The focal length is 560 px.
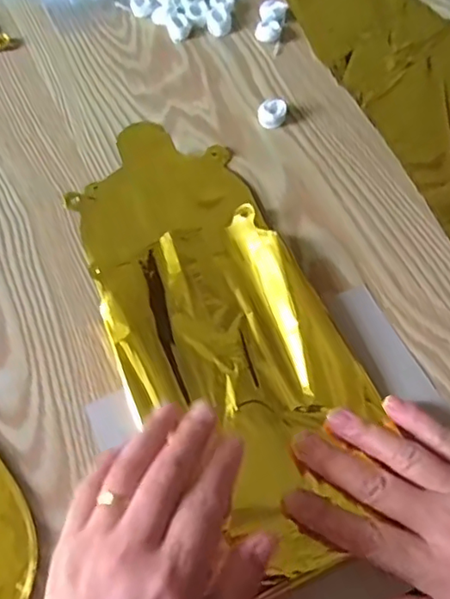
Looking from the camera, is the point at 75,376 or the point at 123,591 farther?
the point at 75,376

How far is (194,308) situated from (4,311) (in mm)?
123

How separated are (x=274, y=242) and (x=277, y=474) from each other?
0.147 meters

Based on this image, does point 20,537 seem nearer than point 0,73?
Yes

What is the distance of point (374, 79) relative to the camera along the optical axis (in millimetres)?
461

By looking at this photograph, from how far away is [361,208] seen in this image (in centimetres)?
39.7

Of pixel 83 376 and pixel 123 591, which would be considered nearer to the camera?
pixel 123 591

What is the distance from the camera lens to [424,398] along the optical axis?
1.089ft

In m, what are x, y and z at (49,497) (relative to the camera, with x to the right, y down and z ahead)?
(-0.096, 0.109, 0.306)

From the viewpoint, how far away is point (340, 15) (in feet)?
1.626

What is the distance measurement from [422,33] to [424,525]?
0.396 metres

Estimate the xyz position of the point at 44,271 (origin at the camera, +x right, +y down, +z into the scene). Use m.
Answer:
(-0.121, -0.018, 0.375)

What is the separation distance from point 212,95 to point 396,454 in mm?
302

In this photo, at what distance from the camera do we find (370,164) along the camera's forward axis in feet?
1.363

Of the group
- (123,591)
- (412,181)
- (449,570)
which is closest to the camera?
(123,591)

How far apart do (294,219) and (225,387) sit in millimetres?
133

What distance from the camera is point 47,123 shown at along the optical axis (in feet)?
1.429

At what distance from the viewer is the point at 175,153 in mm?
420

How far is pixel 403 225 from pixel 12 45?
1.149ft

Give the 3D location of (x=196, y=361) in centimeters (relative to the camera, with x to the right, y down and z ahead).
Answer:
(-1.7, 3.7, 33.9)

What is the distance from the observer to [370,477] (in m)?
0.290

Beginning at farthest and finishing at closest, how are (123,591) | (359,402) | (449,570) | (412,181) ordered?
(412,181)
(359,402)
(449,570)
(123,591)

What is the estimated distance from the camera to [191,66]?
0.462 meters
